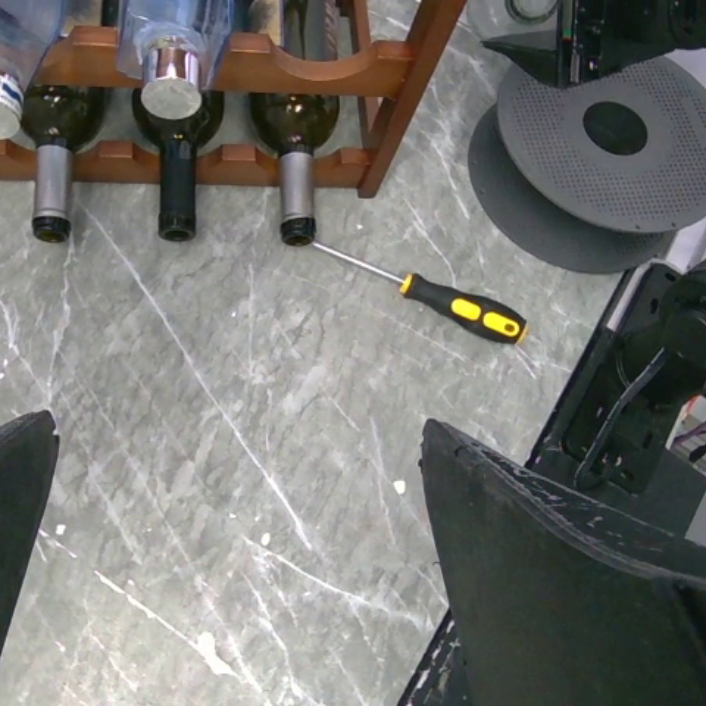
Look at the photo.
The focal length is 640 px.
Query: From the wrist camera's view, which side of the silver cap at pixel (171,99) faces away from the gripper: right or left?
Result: left
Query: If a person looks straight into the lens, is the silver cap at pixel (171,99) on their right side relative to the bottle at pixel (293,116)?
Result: yes
